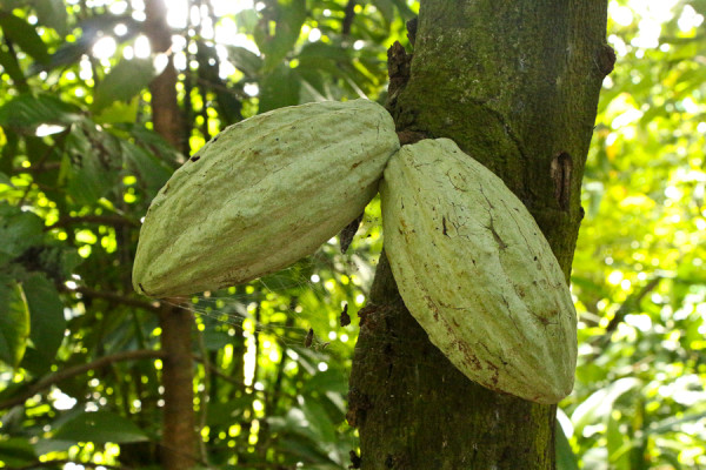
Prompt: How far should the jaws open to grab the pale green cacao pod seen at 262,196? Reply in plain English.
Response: Around 0.087 m, I'd say.

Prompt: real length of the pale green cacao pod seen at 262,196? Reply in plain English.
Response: Approximately 0.180 m.

